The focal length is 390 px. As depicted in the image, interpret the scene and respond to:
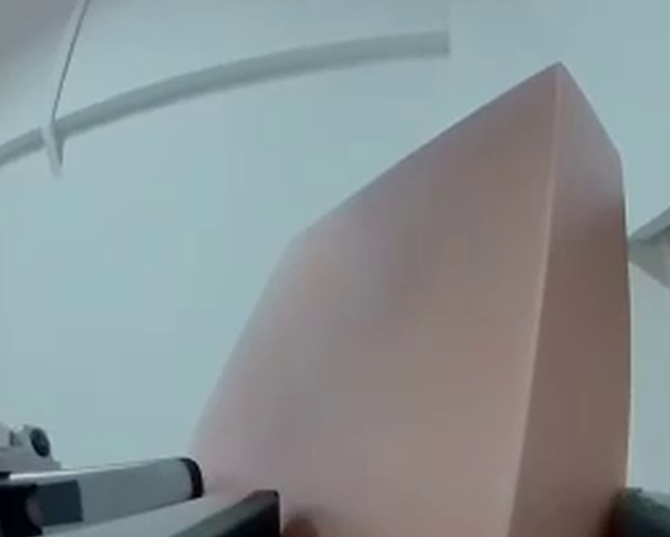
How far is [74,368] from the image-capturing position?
982 millimetres

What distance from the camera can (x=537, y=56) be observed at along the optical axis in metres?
0.85

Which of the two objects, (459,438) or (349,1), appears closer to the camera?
(459,438)

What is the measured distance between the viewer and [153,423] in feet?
2.96

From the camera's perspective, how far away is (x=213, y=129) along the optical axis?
109.8cm

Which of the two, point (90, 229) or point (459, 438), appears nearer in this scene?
point (459, 438)

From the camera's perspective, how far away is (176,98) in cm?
116.0

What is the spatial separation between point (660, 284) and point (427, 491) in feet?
2.78

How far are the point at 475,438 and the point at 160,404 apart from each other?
981 mm

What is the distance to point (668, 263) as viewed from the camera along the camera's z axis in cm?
63.7

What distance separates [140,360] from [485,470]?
102.7cm

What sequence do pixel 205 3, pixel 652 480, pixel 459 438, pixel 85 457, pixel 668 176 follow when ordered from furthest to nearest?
pixel 205 3
pixel 85 457
pixel 652 480
pixel 668 176
pixel 459 438

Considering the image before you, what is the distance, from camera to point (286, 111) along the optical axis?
107.7 centimetres

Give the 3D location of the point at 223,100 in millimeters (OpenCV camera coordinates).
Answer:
(-327, -471, 1123)

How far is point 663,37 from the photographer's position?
413 millimetres

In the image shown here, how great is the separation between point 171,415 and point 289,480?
90.5 cm

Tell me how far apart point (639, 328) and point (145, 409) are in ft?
3.66

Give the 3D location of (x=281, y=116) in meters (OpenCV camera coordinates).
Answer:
(-0.154, -0.408, 1.075)

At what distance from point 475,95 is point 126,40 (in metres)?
1.11

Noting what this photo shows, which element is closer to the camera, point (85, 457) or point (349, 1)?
point (85, 457)

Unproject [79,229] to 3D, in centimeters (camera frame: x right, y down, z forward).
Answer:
(-72.2, -11.5, 109.2)

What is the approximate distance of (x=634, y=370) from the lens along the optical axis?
24.05 inches

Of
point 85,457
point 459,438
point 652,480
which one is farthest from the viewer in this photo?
point 85,457
